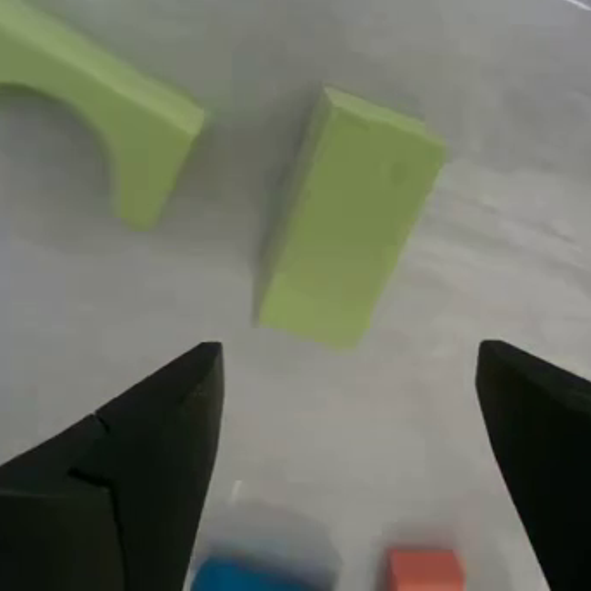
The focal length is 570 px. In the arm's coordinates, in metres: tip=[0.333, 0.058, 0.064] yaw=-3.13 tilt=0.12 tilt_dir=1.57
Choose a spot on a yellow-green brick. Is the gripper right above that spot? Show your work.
Yellow-green brick: pixel (346, 215)
Where the gripper would land: (351, 273)
Error right in the image ≈ -0.002 m
Error up in the image ≈ 0.016 m
Image right, in the arm's axes = (cos(yaw), sin(yaw)) = (cos(-3.13), sin(-3.13)) = (-1.000, -0.012)
Image up, in the arm's axes = (-sin(yaw), cos(yaw)) = (0.012, -1.000)
Move = error right × image right + error up × image up = -0.002 × (-1.000, -0.012) + 0.016 × (0.012, -1.000) = (0.002, -0.016) m
Target = tip + move = (0.333, 0.058) + (0.002, -0.016) = (0.335, 0.042) m
Length of the move = √(0.002² + (-0.016)²) = 0.016 m
Lined up (within 0.02 m)? 0.016 < 0.02, so yes
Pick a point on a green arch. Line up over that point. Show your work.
Green arch: pixel (49, 87)
Where the gripper would land: (351, 273)
Error right in the image ≈ -0.067 m
Error up in the image ≈ 0.047 m
Image right, in the arm's axes = (cos(yaw), sin(yaw)) = (cos(-3.13), sin(-3.13)) = (-1.000, -0.012)
Image up, in the arm's axes = (-sin(yaw), cos(yaw)) = (0.012, -1.000)
Move = error right × image right + error up × image up = -0.067 × (-1.000, -0.012) + 0.047 × (0.012, -1.000) = (0.068, -0.046) m
Target = tip + move = (0.333, 0.058) + (0.068, -0.046) = (0.401, 0.012) m
Length of the move = √(0.068² + (-0.046)²) = 0.082 m
Lined up to begin with (within 0.02 m)? 0.082 ≥ 0.02, so no
